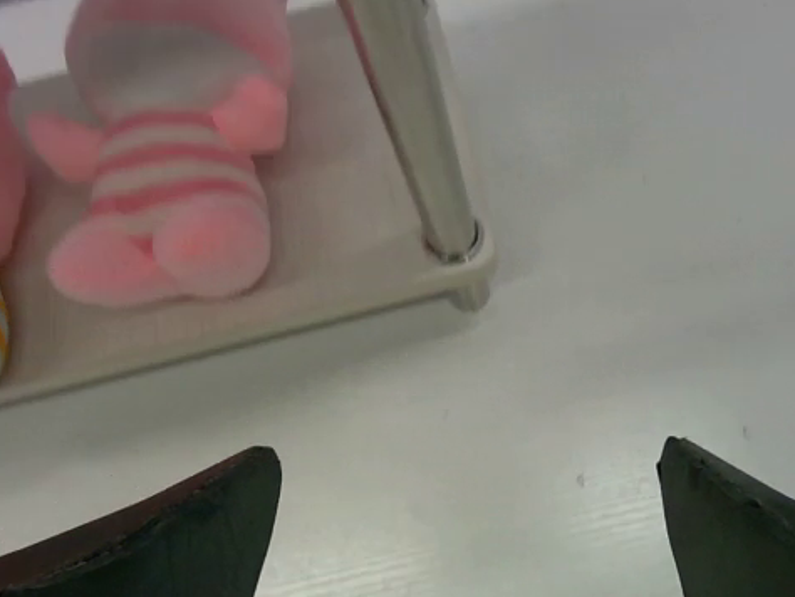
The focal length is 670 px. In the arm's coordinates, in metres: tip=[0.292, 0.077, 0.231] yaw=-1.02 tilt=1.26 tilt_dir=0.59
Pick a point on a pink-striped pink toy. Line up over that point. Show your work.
Pink-striped pink toy: pixel (176, 49)
Where the gripper would land: (535, 560)
Gap right in the image ~ -0.137 m
Gap up in the image ~ 0.201 m
Image right, in the arm's axes = (cos(yaw), sin(yaw)) = (cos(-1.02), sin(-1.02)) = (0.523, -0.852)
Image up, in the arm's axes = (-sin(yaw), cos(yaw)) = (0.852, 0.523)
Move = gap right * image right + gap up * image up = -0.137 * (0.523, -0.852) + 0.201 * (0.852, 0.523) = (0.100, 0.222) m
New position = tip + move = (0.292, 0.077) + (0.100, 0.222) = (0.392, 0.299) m
Distance to move = sqrt(0.100**2 + 0.222**2) = 0.243 m
Lined up to begin with (within 0.02 m)? 0.243 >= 0.02, so no
